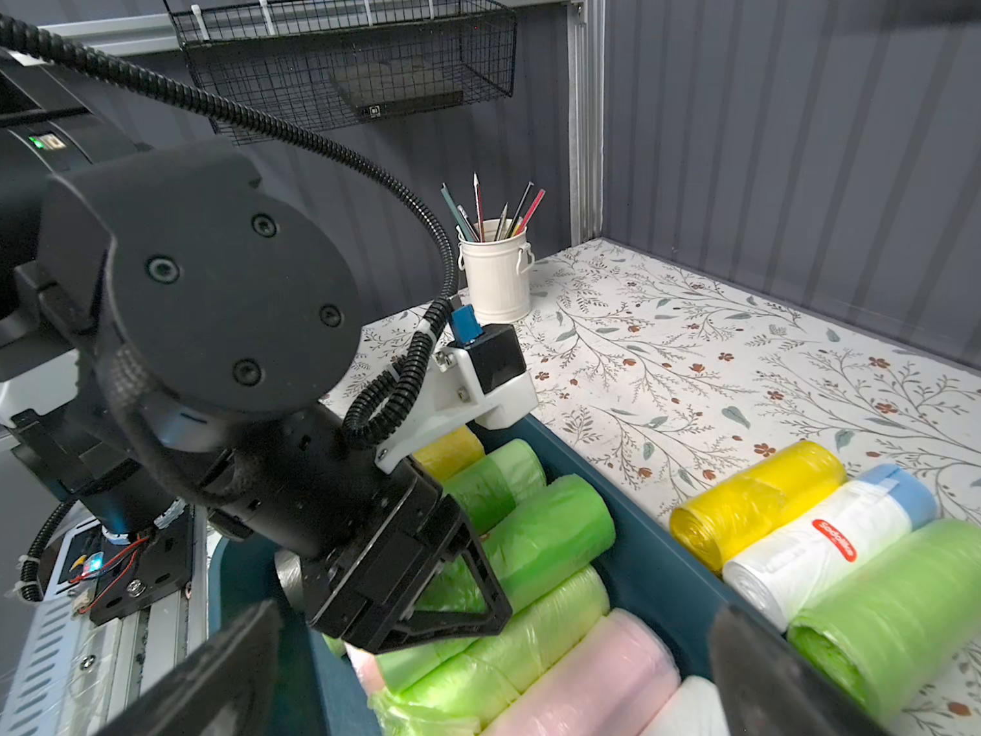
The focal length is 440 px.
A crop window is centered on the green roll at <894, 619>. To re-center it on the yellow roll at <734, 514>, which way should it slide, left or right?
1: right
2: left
2
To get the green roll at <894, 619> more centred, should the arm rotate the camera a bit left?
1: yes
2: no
2
